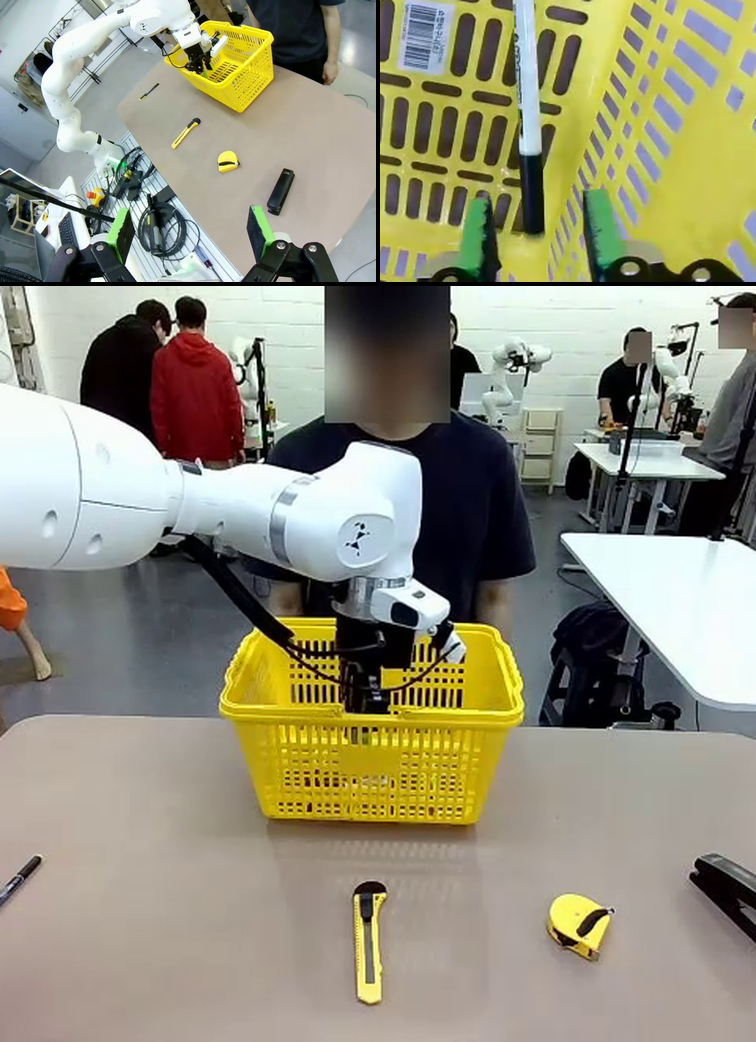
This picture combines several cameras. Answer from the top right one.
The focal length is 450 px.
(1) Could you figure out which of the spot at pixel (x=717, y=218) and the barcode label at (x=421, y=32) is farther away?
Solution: The barcode label at (x=421, y=32).
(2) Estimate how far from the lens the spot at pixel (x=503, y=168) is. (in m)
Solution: 0.267 metres.
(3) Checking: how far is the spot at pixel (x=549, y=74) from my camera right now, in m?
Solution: 0.238 metres.
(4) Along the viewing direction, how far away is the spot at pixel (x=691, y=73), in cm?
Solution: 17.3 centimetres.
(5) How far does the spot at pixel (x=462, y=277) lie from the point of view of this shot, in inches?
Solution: 4.1 inches.
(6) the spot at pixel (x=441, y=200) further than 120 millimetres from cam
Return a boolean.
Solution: True
